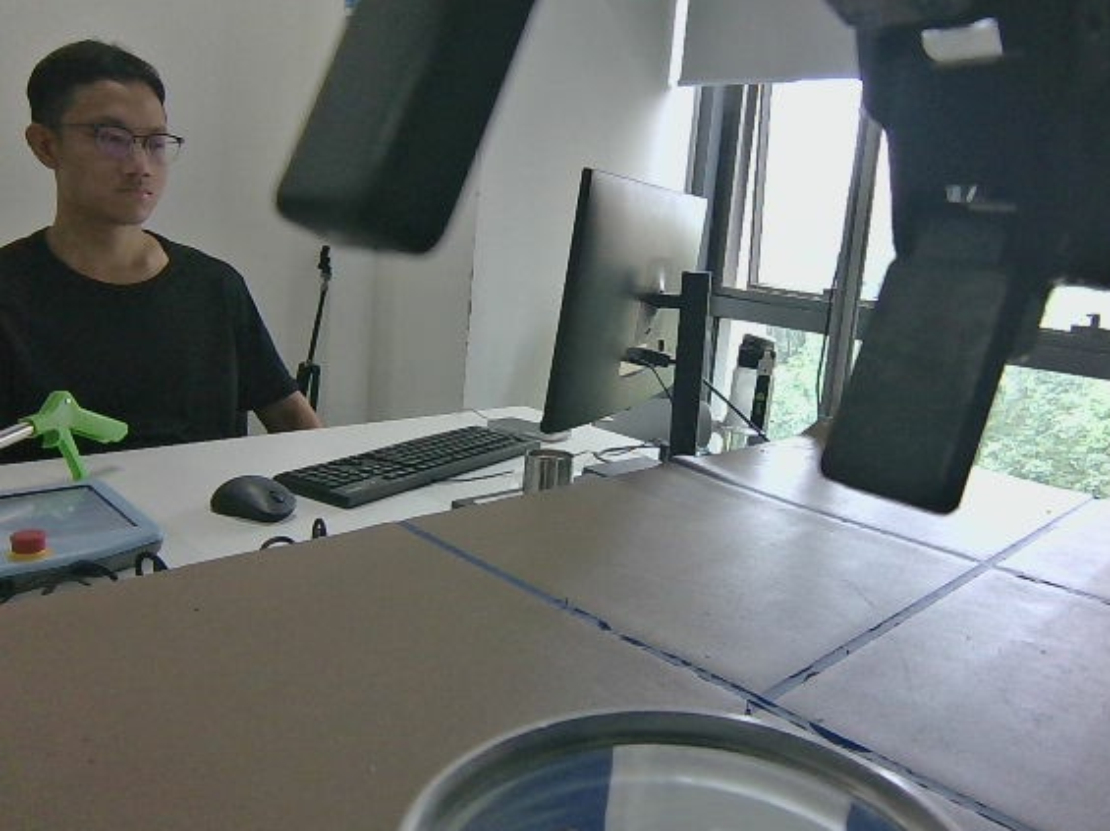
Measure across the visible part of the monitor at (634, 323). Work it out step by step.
Actual size ≈ 30.9 cm
Edges: (621, 408), (657, 187)
Size in pixels = √((657 − 621)² + (408 − 187)²) = 224 px
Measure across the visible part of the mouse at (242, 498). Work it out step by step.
Actual size ≈ 9.5 cm
Edges: (211, 498), (293, 498)
Size in pixels = 293 − 211 = 82 px
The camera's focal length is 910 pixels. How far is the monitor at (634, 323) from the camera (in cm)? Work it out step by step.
Distance from the camera = focal length × actual size ÷ size in pixels = 910 × 30.9 ÷ 224 = 125.5 cm
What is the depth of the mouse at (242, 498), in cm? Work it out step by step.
Distance from the camera = focal length × actual size ÷ size in pixels = 910 × 9.5 ÷ 82 = 105.4 cm
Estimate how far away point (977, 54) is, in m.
0.229
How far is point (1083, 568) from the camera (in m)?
0.899
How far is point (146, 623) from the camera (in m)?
0.598
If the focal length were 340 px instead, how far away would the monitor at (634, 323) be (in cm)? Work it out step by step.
Distance from the camera = focal length × actual size ÷ size in pixels = 340 × 30.9 ÷ 224 = 46.9 cm
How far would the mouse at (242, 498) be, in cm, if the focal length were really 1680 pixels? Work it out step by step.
Distance from the camera = focal length × actual size ÷ size in pixels = 1680 × 9.5 ÷ 82 = 194.6 cm
